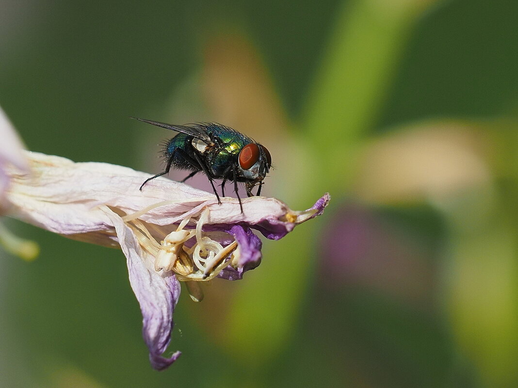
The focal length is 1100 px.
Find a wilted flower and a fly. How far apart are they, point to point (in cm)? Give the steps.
Wilted flower: pixel (152, 229), depth ≈ 6.6 cm
Fly: pixel (216, 156), depth ≈ 7.6 cm
Offset in the image plane ≈ 0.6 cm
Depth offset = 7.6 − 6.6 = 1.0 cm
Total distance = √(offset in the image plane² + depth offset²) = √(0.6² + 1.0²) = 1.2 cm
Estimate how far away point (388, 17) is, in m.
0.094
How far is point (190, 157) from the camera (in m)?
0.078
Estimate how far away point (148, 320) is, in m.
0.060
